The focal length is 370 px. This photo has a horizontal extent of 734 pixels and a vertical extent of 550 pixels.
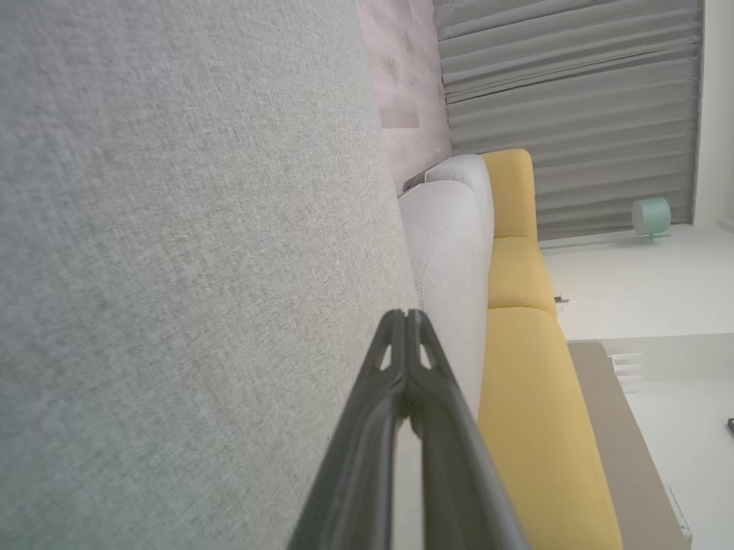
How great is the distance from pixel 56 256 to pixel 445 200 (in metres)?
1.136

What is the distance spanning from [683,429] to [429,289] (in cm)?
163.8

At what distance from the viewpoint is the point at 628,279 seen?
2338 millimetres

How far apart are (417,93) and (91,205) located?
2.410 m

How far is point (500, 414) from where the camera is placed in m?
1.058

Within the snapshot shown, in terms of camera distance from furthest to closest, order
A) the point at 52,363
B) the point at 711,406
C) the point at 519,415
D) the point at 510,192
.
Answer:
the point at 510,192, the point at 711,406, the point at 519,415, the point at 52,363

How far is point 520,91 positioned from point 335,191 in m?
3.504

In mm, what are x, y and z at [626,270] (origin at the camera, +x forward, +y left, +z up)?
(2478, -1836, 39)

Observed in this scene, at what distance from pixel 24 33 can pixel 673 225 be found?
4.118m

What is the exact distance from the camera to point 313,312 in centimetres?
20.0

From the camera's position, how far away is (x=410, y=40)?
7.230ft

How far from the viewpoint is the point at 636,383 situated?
1.768 m

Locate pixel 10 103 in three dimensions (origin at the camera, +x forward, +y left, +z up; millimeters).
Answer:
(96, 87, 42)

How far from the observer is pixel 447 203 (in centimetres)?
113.2

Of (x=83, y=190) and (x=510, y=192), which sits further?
(x=510, y=192)

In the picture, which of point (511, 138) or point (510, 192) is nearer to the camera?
point (510, 192)

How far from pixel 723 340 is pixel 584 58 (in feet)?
7.994

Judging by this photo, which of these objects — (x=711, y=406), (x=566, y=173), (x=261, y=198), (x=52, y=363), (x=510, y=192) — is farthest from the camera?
(x=566, y=173)

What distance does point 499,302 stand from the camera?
174.9 cm

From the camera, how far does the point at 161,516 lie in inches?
4.67

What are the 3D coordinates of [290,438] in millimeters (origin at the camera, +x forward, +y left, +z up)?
(174, 35, -76)

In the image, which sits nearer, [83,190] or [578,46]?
[83,190]

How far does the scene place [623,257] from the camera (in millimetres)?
2697
